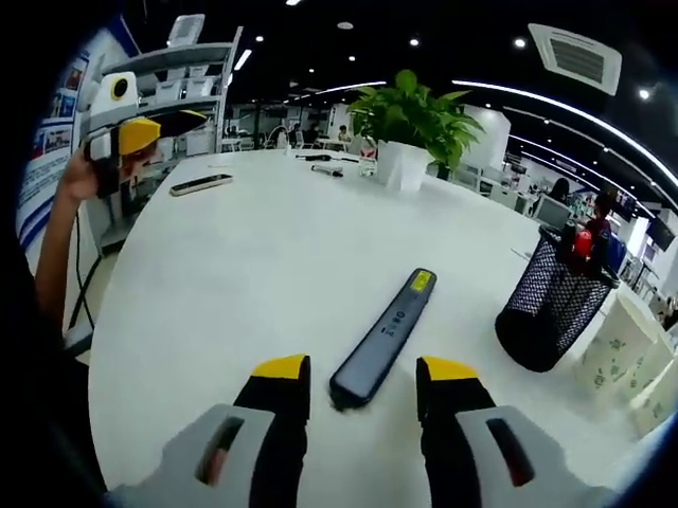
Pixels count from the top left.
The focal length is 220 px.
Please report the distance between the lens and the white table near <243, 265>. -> Roughly 19.7 centimetres from the viewpoint.
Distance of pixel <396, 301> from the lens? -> Roughly 16.7 centimetres from the viewpoint.
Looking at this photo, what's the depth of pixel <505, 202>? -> 242.0 centimetres or so.
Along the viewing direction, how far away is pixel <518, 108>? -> 301.2 centimetres.
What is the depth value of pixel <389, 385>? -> I'd estimate 11.6 centimetres.
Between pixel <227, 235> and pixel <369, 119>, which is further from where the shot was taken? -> Pixel <369, 119>, by depth.
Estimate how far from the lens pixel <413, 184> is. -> The depth is 58.8 centimetres.
